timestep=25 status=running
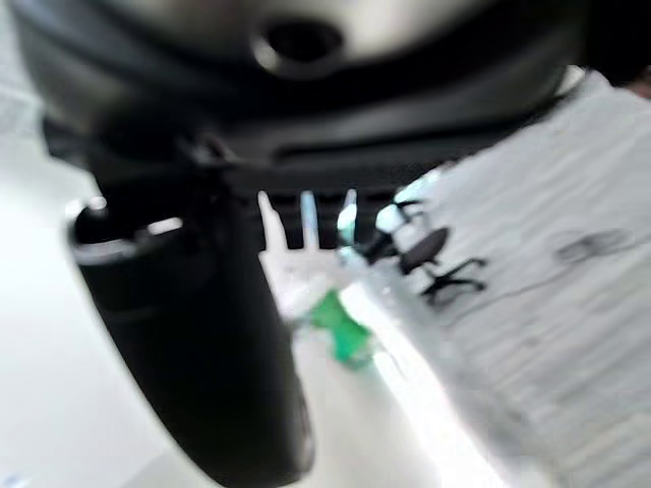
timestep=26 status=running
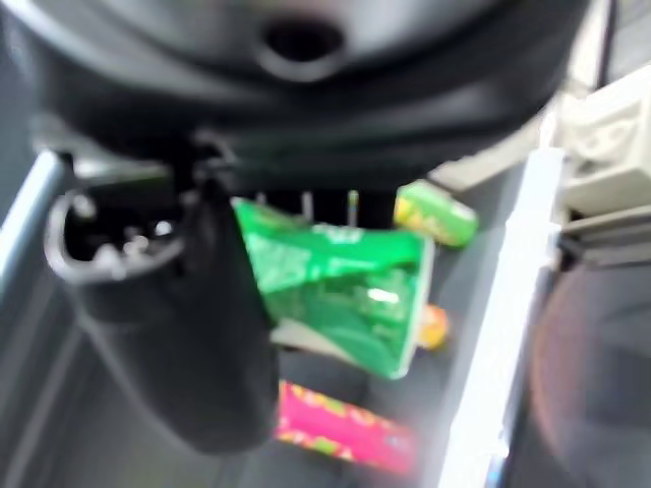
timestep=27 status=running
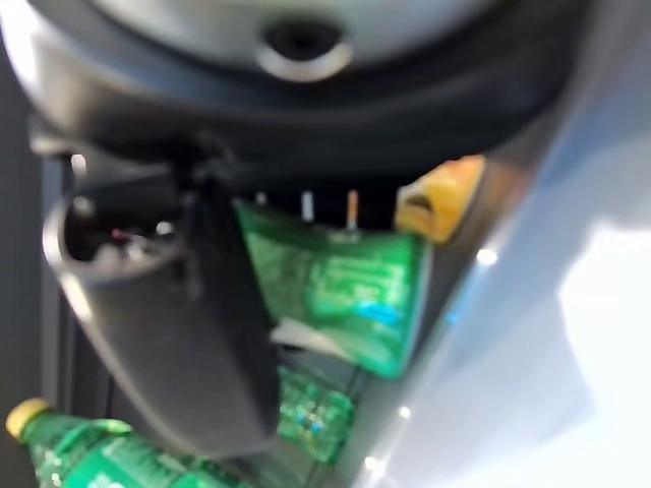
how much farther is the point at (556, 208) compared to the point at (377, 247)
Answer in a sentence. Compared with the point at (377, 247), the point at (556, 208) is farther from the lens by 0.024 metres.
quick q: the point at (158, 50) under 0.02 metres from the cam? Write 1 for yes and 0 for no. 0
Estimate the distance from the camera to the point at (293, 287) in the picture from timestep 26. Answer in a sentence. Looking through the camera, the point at (293, 287) in the picture from timestep 26 is about 0.081 metres away.
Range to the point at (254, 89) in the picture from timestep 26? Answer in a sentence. The distance between the lens and the point at (254, 89) in the picture from timestep 26 is 0.044 metres.
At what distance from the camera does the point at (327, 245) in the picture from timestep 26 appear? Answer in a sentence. The photo places the point at (327, 245) in the picture from timestep 26 at a depth of 0.084 metres.
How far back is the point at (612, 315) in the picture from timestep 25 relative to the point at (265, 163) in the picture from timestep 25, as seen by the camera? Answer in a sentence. The additional distance from the camera to the point at (612, 315) in the picture from timestep 25, beyond the point at (265, 163) in the picture from timestep 25, is 1.091 metres.
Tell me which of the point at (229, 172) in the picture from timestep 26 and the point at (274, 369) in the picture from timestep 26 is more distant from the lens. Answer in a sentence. In terms of distance to the camera, between the point at (229, 172) in the picture from timestep 26 and the point at (274, 369) in the picture from timestep 26 the larger belongs to the point at (274, 369) in the picture from timestep 26.
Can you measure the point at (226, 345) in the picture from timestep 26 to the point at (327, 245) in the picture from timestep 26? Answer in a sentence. A string stretched from the point at (226, 345) in the picture from timestep 26 to the point at (327, 245) in the picture from timestep 26 would measure 0.035 metres.
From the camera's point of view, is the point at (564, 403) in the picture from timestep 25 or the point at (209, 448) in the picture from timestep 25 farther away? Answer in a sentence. Given the point at (209, 448) in the picture from timestep 25 and the point at (564, 403) in the picture from timestep 25, the farther one from the lens is the point at (564, 403) in the picture from timestep 25.
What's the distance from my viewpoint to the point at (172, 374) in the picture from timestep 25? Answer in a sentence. Relative to the camera, the point at (172, 374) in the picture from timestep 25 sits at a depth of 0.067 metres.
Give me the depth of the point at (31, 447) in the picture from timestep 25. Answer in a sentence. The point at (31, 447) in the picture from timestep 25 is at a depth of 0.898 metres.
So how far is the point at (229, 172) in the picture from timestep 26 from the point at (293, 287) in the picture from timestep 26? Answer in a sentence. The straight-line distance between the point at (229, 172) in the picture from timestep 26 and the point at (293, 287) in the picture from timestep 26 is 0.033 metres.
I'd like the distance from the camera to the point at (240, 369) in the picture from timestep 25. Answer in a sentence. The depth at the point at (240, 369) in the picture from timestep 25 is 0.071 metres.
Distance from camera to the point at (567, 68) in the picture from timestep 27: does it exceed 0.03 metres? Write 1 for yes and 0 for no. 1
